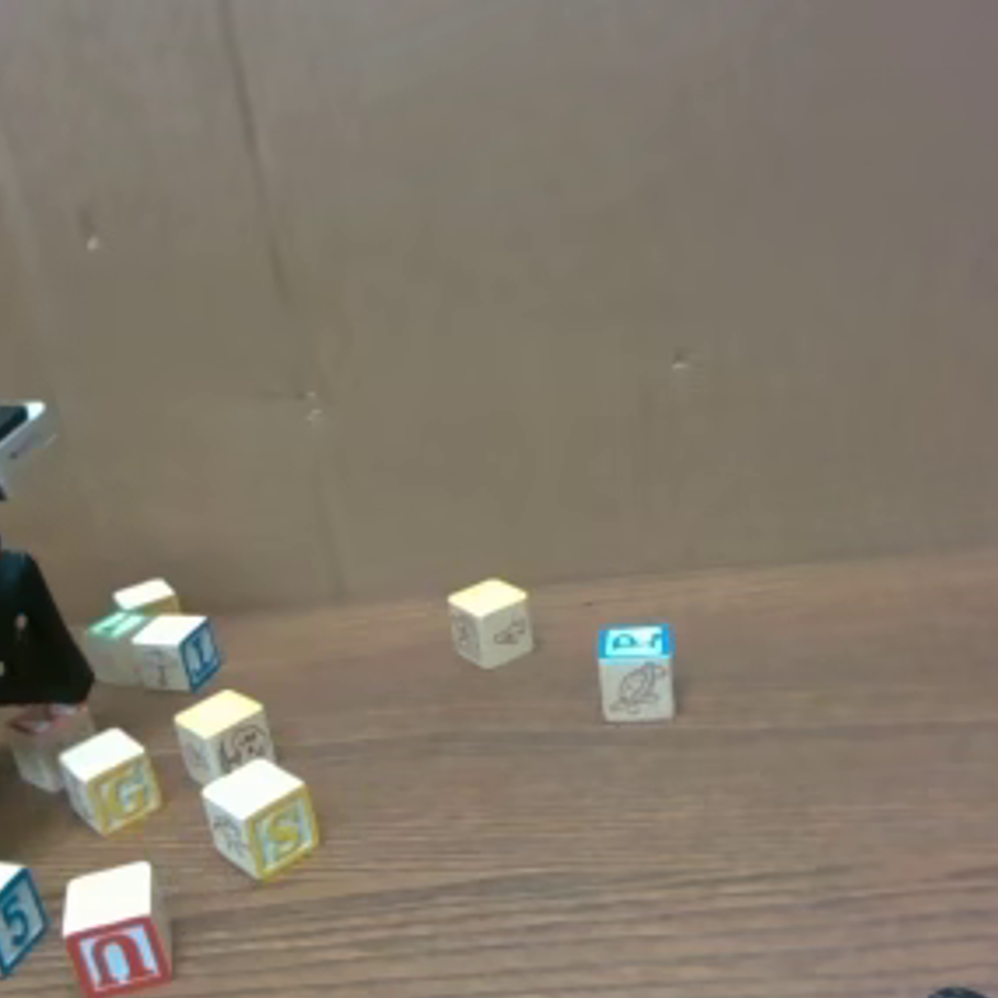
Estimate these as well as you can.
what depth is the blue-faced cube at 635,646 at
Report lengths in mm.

480 mm

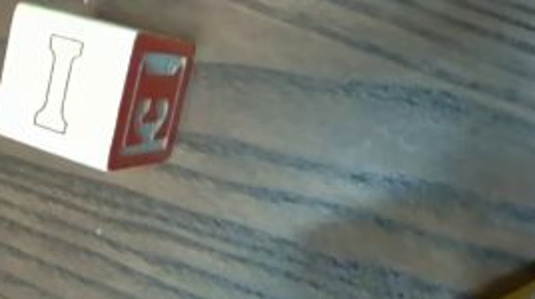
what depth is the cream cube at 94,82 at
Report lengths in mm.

131 mm

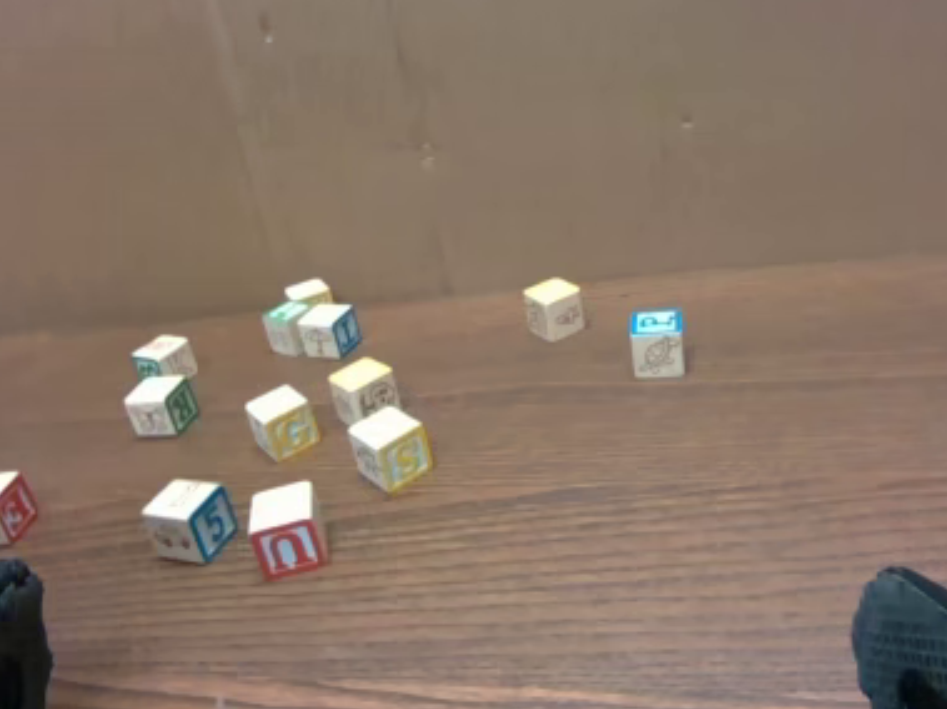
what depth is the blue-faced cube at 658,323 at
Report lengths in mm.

484 mm

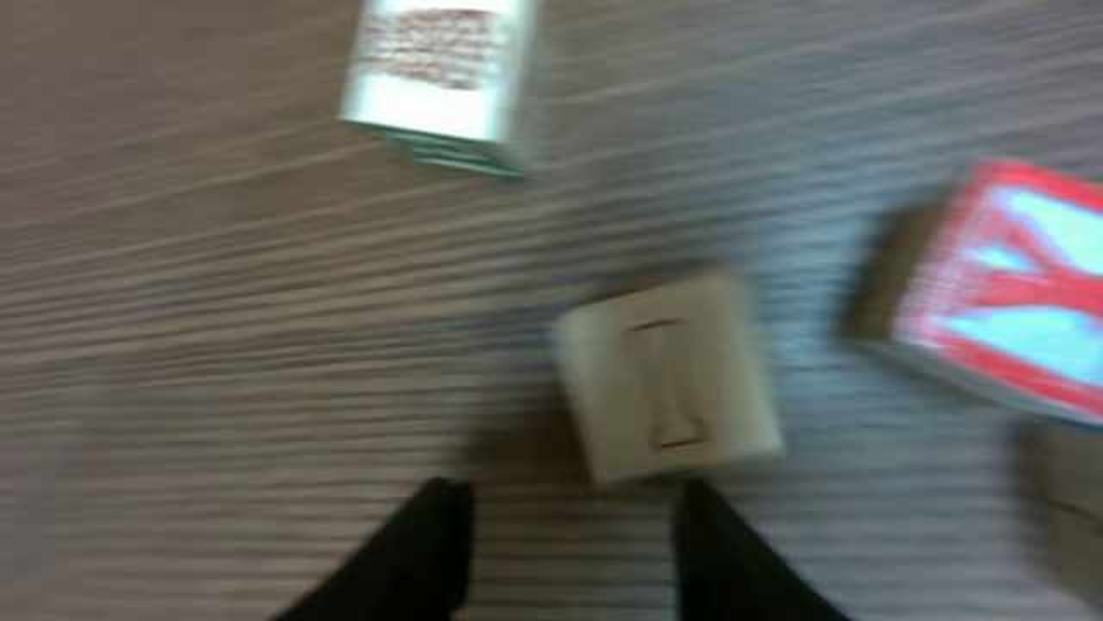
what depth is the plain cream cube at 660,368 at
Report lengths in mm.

91 mm

